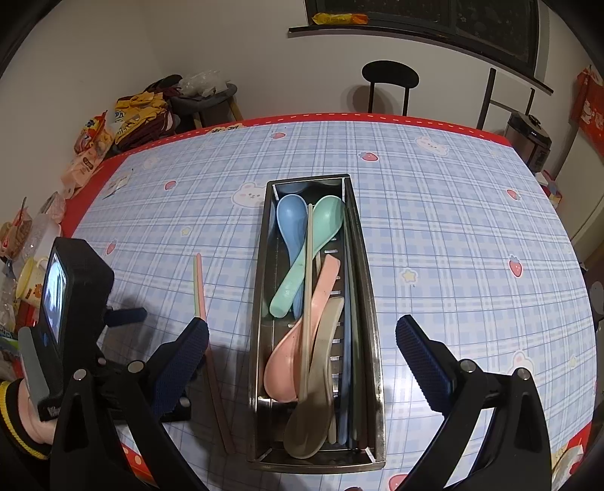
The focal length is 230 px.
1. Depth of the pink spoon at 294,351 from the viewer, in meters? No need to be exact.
approximately 0.18 metres
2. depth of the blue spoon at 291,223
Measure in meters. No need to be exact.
approximately 0.26 metres
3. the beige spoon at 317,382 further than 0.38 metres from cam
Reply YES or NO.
NO
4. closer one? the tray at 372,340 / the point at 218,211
the tray at 372,340
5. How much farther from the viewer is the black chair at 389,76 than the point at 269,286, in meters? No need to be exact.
approximately 0.51 metres
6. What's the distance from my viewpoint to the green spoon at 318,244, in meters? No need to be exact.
approximately 0.23 metres
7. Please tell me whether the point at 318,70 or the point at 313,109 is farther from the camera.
the point at 313,109
